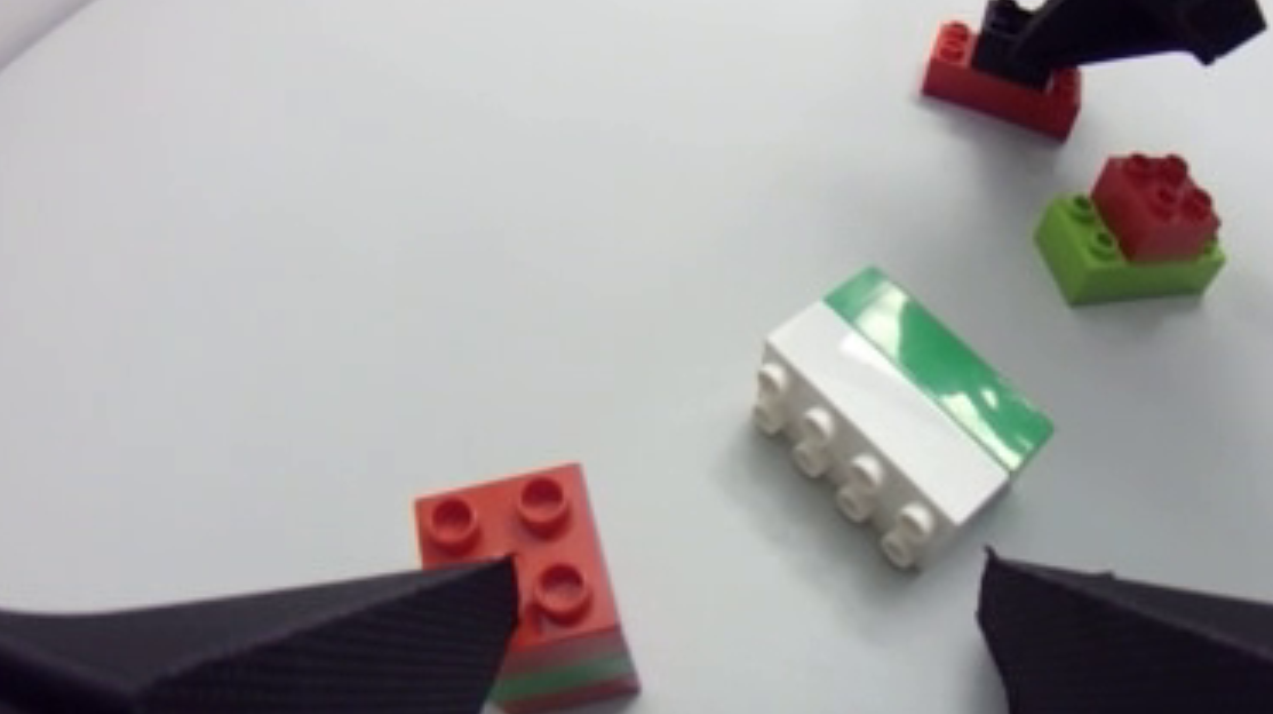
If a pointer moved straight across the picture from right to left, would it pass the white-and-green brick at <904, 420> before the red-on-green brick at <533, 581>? yes
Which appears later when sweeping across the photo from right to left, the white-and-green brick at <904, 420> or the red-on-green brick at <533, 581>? the red-on-green brick
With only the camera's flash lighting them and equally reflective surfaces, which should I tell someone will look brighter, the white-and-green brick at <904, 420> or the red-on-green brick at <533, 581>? the red-on-green brick
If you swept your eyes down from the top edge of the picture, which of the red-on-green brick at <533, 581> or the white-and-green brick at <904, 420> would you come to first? the white-and-green brick
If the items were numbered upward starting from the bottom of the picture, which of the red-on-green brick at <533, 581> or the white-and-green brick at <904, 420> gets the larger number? the white-and-green brick
